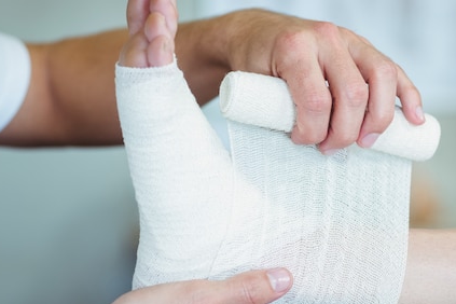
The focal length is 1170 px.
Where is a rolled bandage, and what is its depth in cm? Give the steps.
Position in the image: (282, 114)
Endpoints: (220, 91), (436, 144)
Size in pixels = √((436 − 220)² + (144 − 91)²) = 222 px
Actual size ≈ 13.0 cm
Depth = focal length × actual size / size in pixels = 1170 × 13.0 / 222 = 68.5 cm
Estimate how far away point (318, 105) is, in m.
0.672
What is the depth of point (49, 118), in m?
0.979
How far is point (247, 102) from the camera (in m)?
0.677
